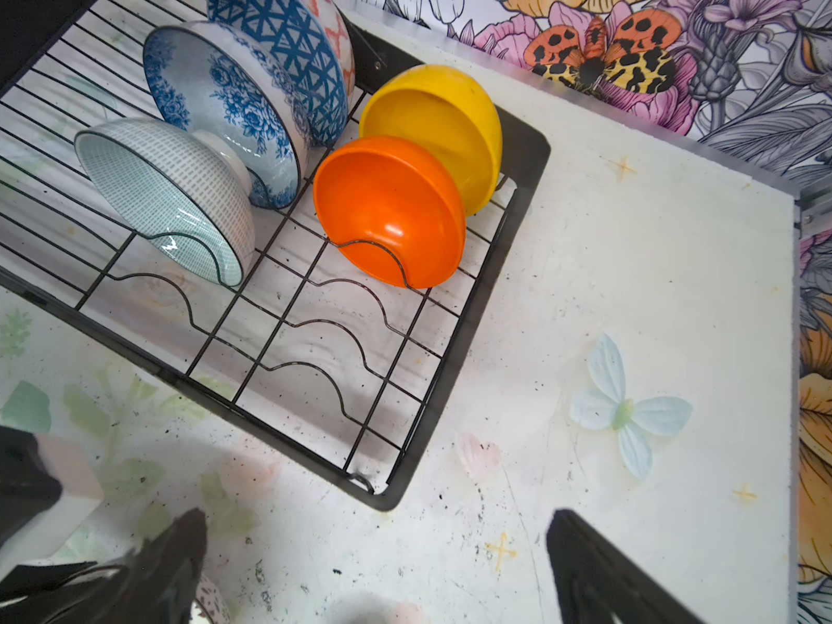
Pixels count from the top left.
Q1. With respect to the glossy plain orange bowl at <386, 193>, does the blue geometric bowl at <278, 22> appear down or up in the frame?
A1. up

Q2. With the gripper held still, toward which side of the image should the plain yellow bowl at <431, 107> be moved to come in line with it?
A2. left

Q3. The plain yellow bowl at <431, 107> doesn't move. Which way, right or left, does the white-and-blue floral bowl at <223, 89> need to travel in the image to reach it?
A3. right

